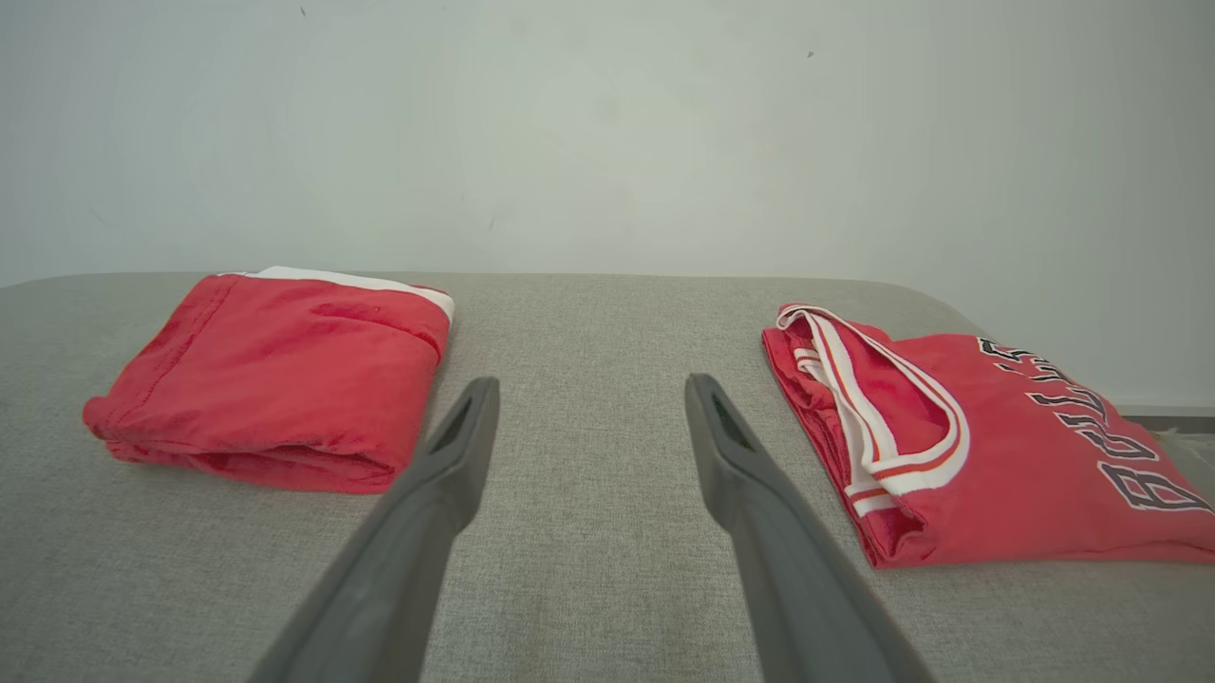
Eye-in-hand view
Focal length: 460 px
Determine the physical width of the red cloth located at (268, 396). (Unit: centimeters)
about 16 centimeters

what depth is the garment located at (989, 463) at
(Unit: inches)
about 8 inches

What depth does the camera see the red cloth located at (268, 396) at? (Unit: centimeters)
about 21 centimeters

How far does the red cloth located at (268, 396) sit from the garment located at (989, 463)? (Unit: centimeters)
about 34 centimeters

